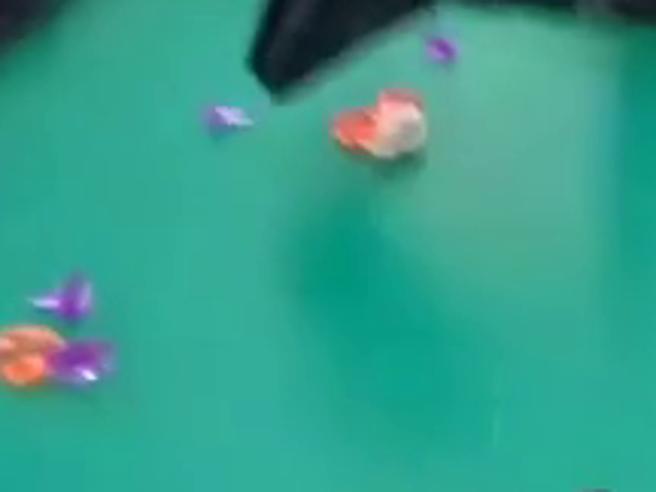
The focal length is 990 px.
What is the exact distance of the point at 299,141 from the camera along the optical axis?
504 mm

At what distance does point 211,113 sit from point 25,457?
0.227 metres

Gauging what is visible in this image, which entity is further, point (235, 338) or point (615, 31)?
point (615, 31)

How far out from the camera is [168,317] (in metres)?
0.399

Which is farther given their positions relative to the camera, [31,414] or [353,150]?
[353,150]

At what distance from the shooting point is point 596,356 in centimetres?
36.9

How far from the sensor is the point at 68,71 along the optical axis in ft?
1.837

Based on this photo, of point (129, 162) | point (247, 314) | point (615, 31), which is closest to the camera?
point (247, 314)

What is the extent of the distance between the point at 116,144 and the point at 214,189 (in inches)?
2.32

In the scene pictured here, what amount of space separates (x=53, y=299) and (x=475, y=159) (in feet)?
0.660

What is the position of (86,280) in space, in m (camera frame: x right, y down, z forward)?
(-0.091, 0.015, 0.421)

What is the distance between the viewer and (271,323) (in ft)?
1.296

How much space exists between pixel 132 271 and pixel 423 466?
15.7cm

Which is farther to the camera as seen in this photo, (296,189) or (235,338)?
(296,189)

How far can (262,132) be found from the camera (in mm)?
511

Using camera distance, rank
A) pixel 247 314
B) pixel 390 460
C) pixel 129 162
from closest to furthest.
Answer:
pixel 390 460
pixel 247 314
pixel 129 162

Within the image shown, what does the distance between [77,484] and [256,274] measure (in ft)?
0.394

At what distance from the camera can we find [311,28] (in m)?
0.436

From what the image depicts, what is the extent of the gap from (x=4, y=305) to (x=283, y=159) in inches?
5.63

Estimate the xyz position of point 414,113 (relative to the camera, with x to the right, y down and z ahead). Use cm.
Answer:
(4.4, -6.4, 49.8)

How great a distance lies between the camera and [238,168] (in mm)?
486

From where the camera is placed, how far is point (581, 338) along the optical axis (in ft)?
1.241

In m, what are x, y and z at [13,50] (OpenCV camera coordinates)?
(-0.155, -0.098, 0.578)
